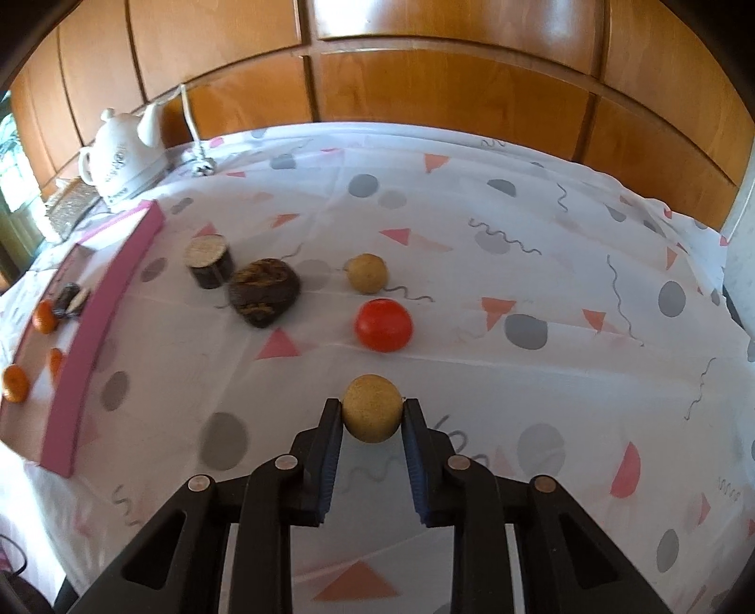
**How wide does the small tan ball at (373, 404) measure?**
Best guess: 2.4 centimeters.

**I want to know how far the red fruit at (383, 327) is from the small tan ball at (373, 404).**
4.9 centimeters

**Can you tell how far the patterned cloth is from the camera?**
Depth: 15.4 centimeters.

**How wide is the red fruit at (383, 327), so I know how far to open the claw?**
Looks like 3.0 centimeters.

